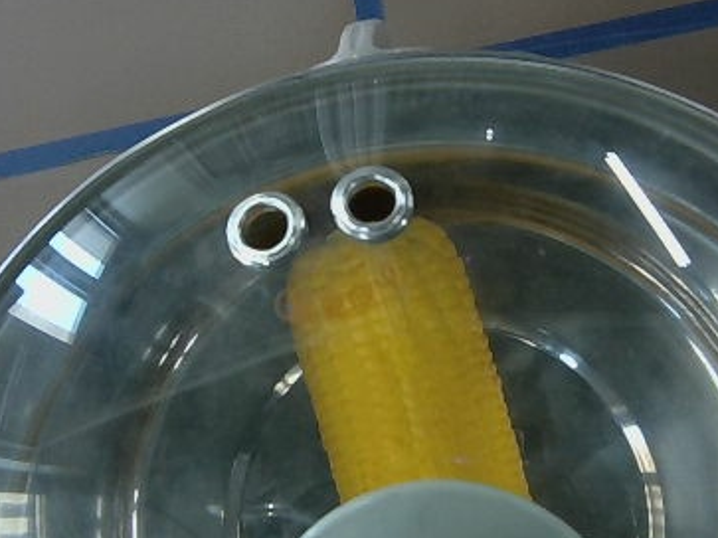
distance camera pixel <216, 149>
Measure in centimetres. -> Approximately 20.8 cm.
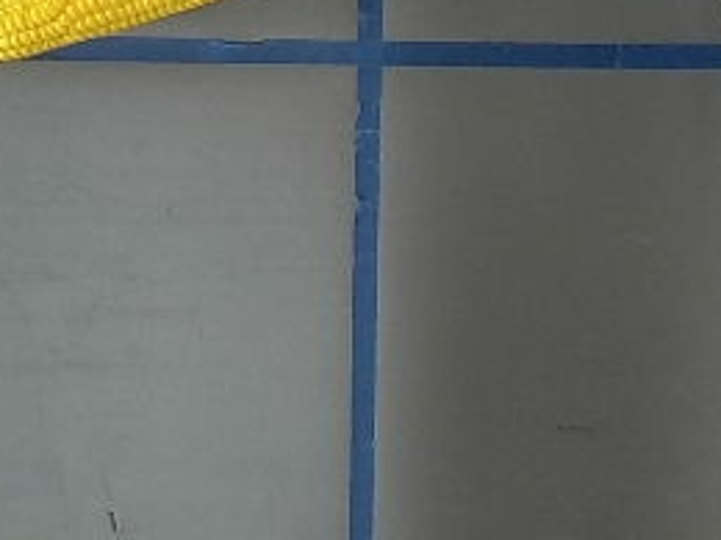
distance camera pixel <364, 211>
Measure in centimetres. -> Approximately 51.3 cm.
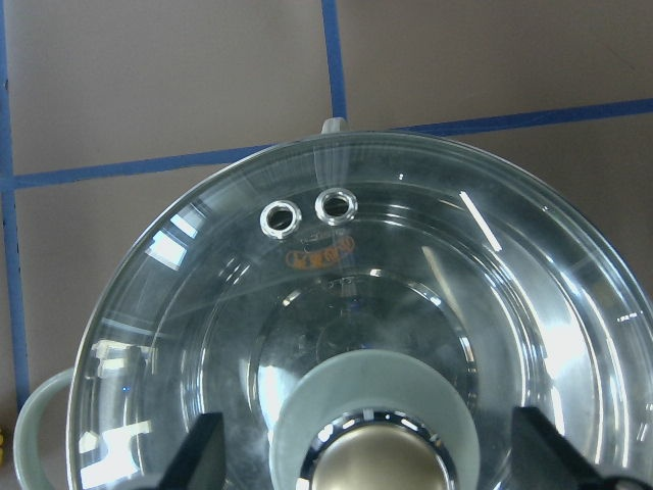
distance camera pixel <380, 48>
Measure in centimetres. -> Approximately 33.6 cm.
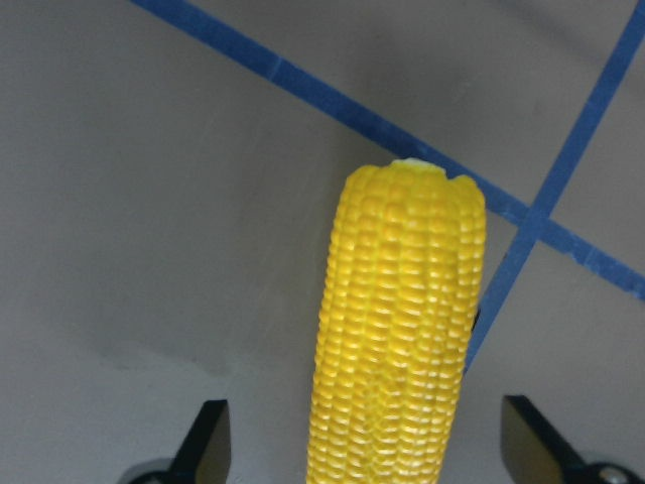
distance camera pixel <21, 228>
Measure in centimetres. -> Approximately 16.2 cm.
